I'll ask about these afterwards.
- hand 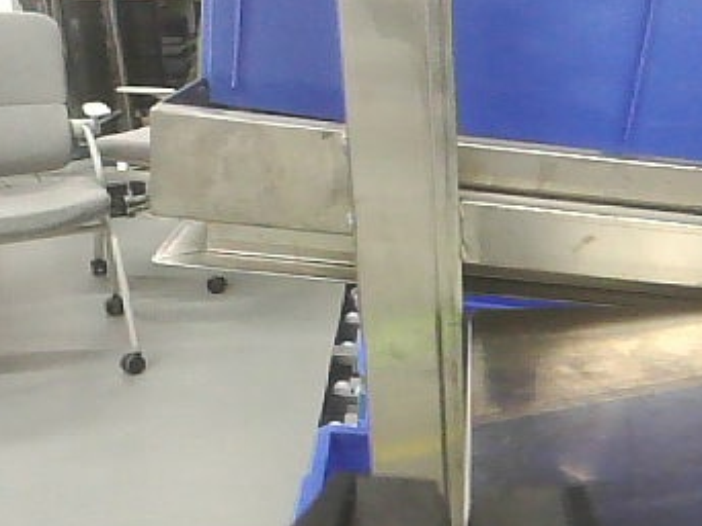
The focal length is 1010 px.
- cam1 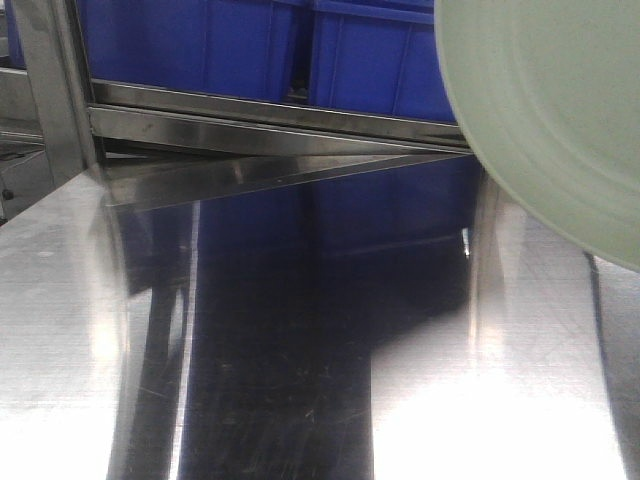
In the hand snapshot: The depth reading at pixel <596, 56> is 71.1 centimeters.
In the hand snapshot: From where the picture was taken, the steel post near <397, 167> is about 56.0 centimeters away.
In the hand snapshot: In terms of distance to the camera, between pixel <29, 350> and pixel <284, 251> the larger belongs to pixel <29, 350>.
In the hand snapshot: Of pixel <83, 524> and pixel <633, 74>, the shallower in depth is pixel <633, 74>.
